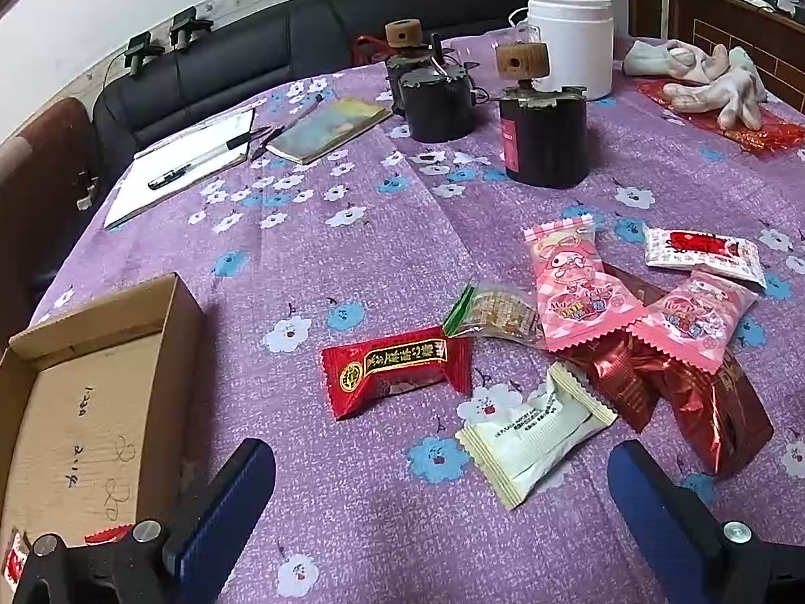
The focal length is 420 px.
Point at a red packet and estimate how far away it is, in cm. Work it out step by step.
Position in the image: (395, 370)
Opposite edges: (325, 385), (472, 356)
Size in the image = sqrt((472 - 325)^2 + (385 - 356)^2) = 150 px
True size: about 6.7 cm
Distance = focal length * true size / size in the image = 420 * 6.7 / 150 = 18.8 cm
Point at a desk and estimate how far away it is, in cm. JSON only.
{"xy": [378, 587], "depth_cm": 13.0}
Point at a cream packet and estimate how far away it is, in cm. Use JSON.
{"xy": [533, 442], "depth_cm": 14.5}
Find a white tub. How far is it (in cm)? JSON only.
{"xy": [569, 43], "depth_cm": 30.7}
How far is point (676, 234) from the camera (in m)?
0.209
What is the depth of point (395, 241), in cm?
24.1
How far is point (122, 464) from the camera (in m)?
0.166
